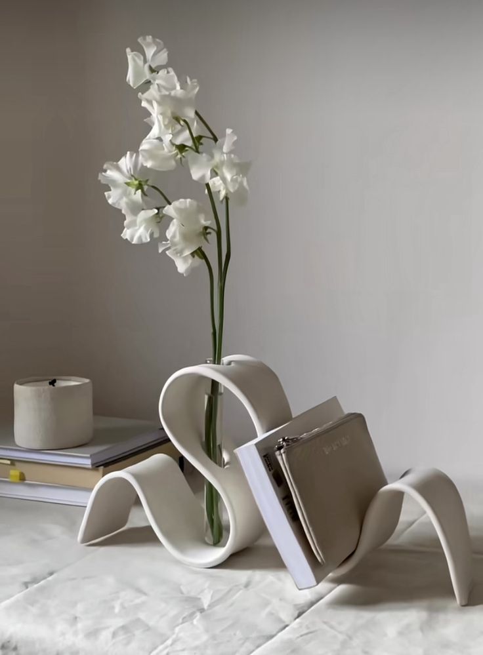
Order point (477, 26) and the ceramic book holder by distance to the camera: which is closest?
It looks like the ceramic book holder is nearer.
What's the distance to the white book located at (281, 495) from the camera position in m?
Close to 1.34 metres.
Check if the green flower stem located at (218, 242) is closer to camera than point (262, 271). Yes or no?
yes
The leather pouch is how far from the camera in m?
It's roughly 1.36 metres from the lens.
